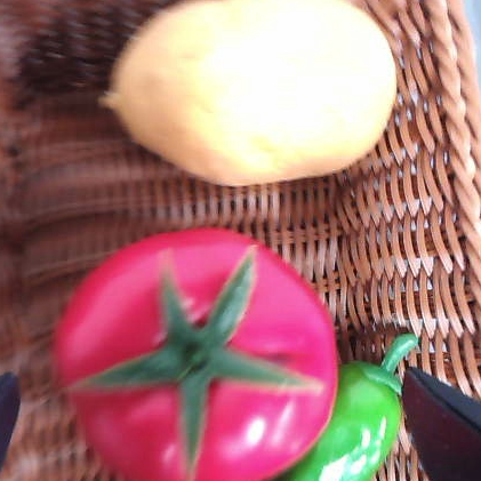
Input: how far r the fingers from the orange-yellow fruit near (256,81)
Give it in cm. Round it.
Output: 9 centimetres
Input: does the gripper's pointing line pass within 4 centimetres of the green pepper near (342,448)
(Y/N)
Output: N
Input: How far should the end effector advance along its axis to be level with the green pepper near (342,448), in cm? Round it.
Output: 4 centimetres
